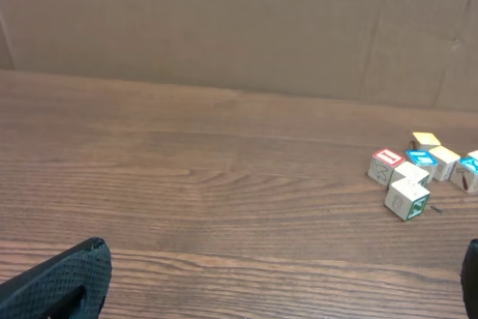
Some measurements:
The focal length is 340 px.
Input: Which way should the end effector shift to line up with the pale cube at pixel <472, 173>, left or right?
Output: right
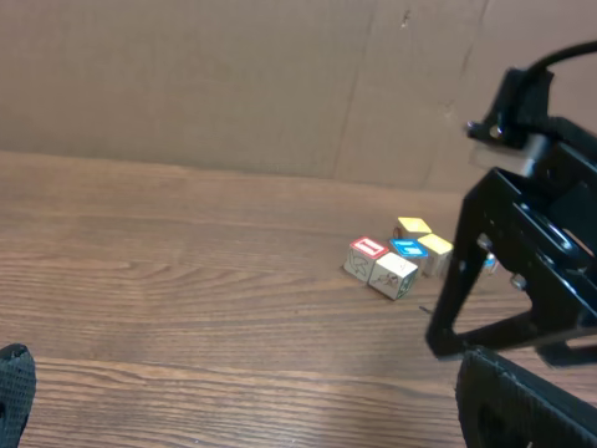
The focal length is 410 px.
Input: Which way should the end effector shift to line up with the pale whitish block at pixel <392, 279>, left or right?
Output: right
